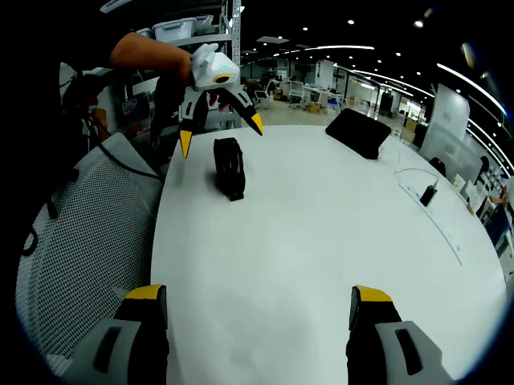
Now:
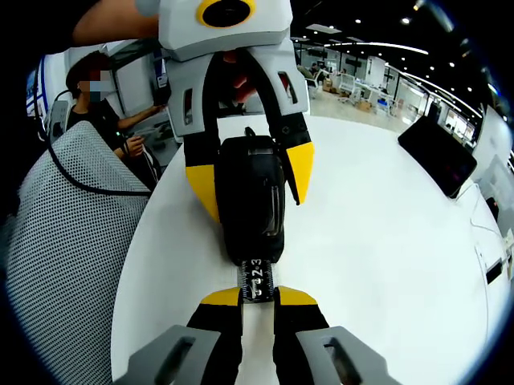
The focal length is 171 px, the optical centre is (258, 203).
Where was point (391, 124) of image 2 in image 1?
hidden
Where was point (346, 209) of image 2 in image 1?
[281, 167]
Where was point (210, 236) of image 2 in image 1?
[211, 187]
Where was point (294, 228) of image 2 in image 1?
[254, 177]
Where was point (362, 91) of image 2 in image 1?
[312, 95]
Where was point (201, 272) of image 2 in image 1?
[211, 200]
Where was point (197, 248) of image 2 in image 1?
[206, 192]
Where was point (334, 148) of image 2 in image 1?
[275, 141]
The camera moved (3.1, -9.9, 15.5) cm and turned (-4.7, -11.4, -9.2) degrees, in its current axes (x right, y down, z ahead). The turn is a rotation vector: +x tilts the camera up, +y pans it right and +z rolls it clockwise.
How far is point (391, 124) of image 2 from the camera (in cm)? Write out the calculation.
In image 1: hidden, so can't triangulate
Depth ≈ 224.5 cm
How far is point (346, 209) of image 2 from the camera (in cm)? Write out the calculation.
In image 1: (281, 167)
Lens distortion: too large to triangulate
Depth ≈ 18.2 cm
